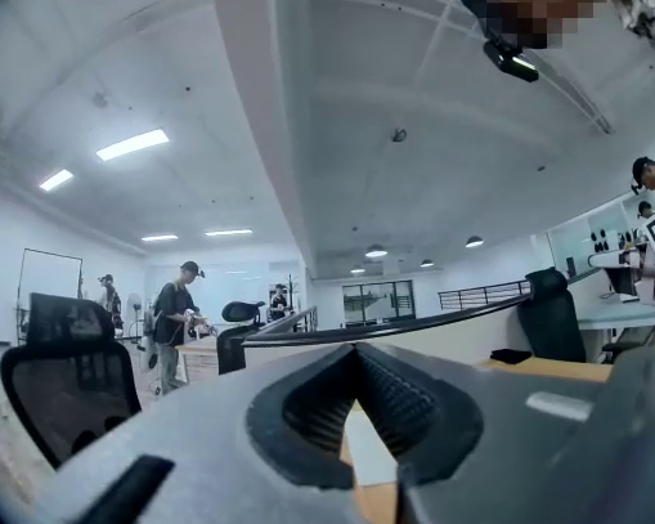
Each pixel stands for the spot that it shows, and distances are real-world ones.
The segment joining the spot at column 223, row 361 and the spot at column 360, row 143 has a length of 3.27 m.
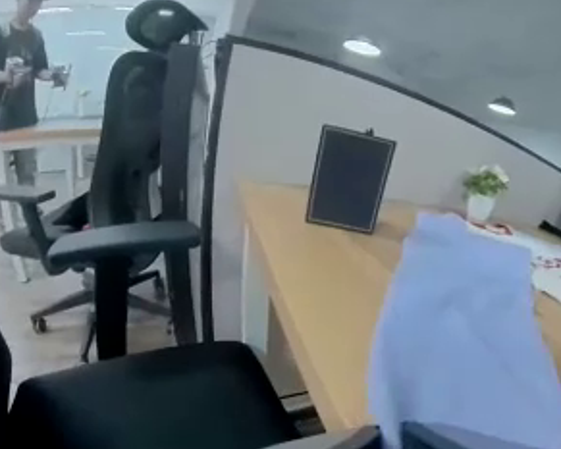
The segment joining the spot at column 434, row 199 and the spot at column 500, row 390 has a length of 0.67 m.
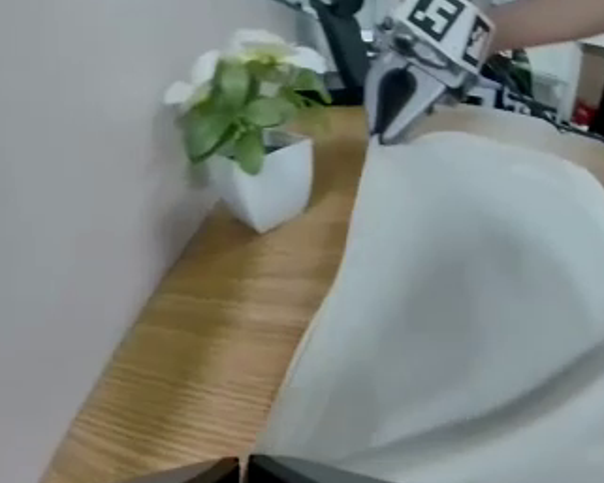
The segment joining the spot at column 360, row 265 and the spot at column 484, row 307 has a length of 0.08 m.
